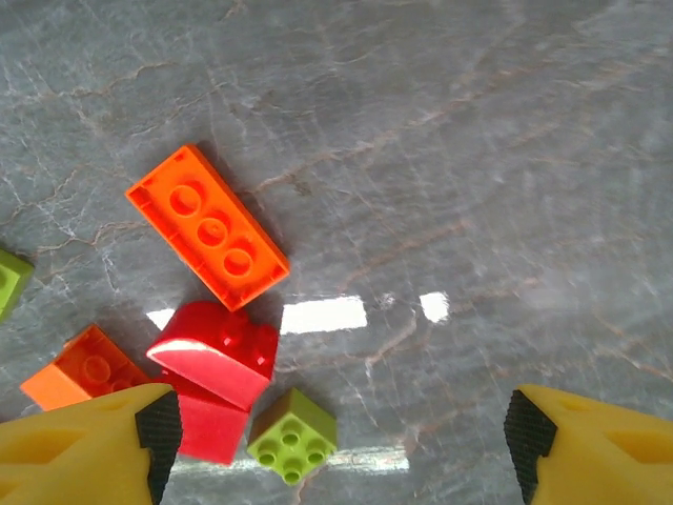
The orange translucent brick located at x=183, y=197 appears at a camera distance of 6in.
